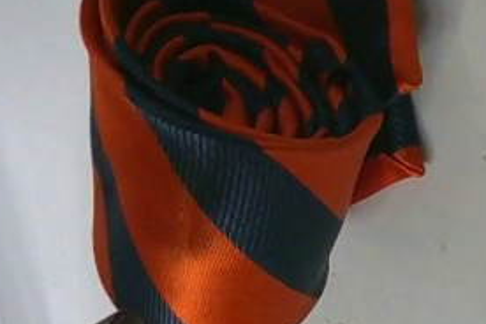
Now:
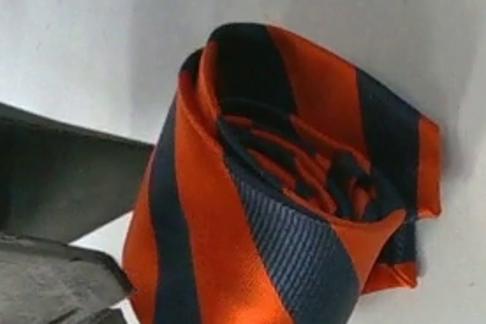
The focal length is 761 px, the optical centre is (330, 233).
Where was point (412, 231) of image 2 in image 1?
[410, 106]
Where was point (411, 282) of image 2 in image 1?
[418, 170]
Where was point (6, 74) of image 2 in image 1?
[14, 39]
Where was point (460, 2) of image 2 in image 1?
out of view
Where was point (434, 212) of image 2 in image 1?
[415, 84]
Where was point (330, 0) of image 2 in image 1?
out of view
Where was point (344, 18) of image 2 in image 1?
out of view
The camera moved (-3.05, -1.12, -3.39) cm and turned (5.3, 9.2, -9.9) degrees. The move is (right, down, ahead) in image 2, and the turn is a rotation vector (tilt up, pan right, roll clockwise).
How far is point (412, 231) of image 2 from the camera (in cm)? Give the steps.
Match in image 1: (410, 106)
Lens distortion: small
With the camera's turn undone = (410, 106) rotated by (-5.3, -9.2, 9.9) degrees = (302, 183)
Disparity in x = 302 − 412 = -110 px
Pixels from centre = 302 − 330 = -28 px
Depth = (focal length × move right − pixels from centre × move ahead) / disparity = (761 × (-3.05) − (-28) × (-3.39)) / (-110) = (-2321.05 − 94.92) / (-110) = -2415.97 / (-110) = 22.0 cm
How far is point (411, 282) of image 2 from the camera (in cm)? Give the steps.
Match in image 1: (418, 170)
Lens distortion: small
With the camera's turn undone = (418, 170) rotated by (-5.3, -9.2, 9.9) degrees = (299, 246)
Disparity in x = 299 − 411 = -112 px
Pixels from centre = 299 − 330 = -31 px
Depth = (focal length × move right − pixels from centre × move ahead) / disparity = (761 × (-3.05) − (-31) × (-3.39)) / (-112) = (-2321.05 − 105.09) / (-112) = -2426.14 / (-112) = 21.7 cm
